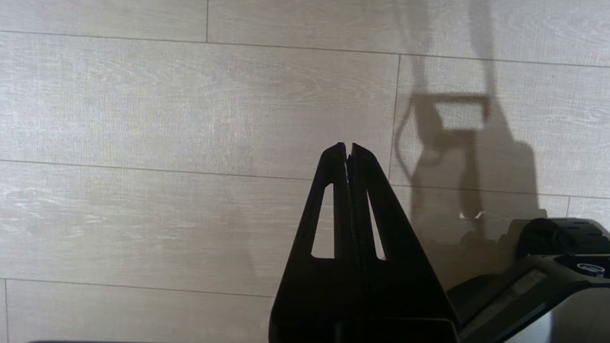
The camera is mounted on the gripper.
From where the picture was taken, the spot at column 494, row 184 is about 52.6 cm away.
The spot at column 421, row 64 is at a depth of 50.8 cm.
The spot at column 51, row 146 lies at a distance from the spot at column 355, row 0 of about 52.3 cm.
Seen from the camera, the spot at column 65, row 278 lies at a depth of 58.7 cm.
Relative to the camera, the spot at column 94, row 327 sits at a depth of 59.4 cm.
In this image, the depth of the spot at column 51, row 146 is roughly 55.8 cm.
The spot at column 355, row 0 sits 50.1 cm from the camera.
